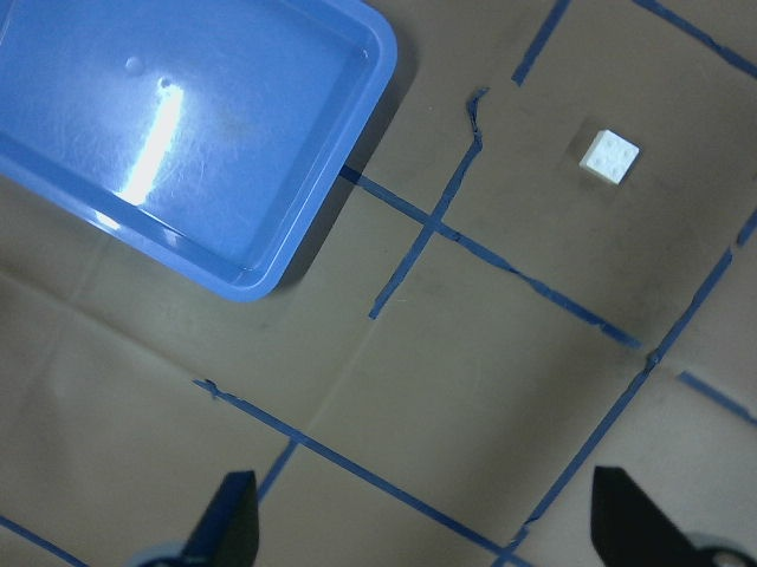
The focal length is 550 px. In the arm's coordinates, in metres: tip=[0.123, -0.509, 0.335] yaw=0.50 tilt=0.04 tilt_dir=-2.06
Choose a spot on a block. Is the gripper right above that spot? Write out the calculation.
Block: at (610, 154)
Where the gripper would land: (406, 298)
Offset right in the image ≈ 0.167 m
Offset up in the image ≈ 0.121 m
Image right, in the arm's axes = (cos(yaw), sin(yaw)) = (cos(0.50), sin(0.50)) = (0.878, 0.479)
Image up, in the arm's axes = (-sin(yaw), cos(yaw)) = (-0.479, 0.878)
Move = offset right * image right + offset up * image up = 0.167 * (0.878, 0.479) + 0.121 * (-0.479, 0.878) = (0.089, 0.186) m
Target = tip + move = (0.123, -0.509) + (0.089, 0.186) = (0.212, -0.323) m
Distance to move = sqrt(0.089^2 + 0.186^2) = 0.206 m
Lined up (within 0.02 m)? 0.206 >= 0.02, so no
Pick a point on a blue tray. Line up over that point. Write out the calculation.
Blue tray: at (193, 126)
Where the gripper would land: (406, 298)
Offset right in the image ≈ -0.181 m
Offset up in the image ≈ 0.155 m
Image right, in the arm's axes = (cos(yaw), sin(yaw)) = (cos(0.50), sin(0.50)) = (0.878, 0.479)
Image up, in the arm's axes = (-sin(yaw), cos(yaw)) = (-0.479, 0.878)
Move = offset right * image right + offset up * image up = -0.181 * (0.878, 0.479) + 0.155 * (-0.479, 0.878) = (-0.233, 0.049) m
Target = tip + move = (0.123, -0.509) + (-0.233, 0.049) = (-0.110, -0.460) m
Distance to move = sqrt((-0.233)^2 + 0.049^2) = 0.238 m
Already lined up (within 0.02 m)? 0.238 >= 0.02, so no
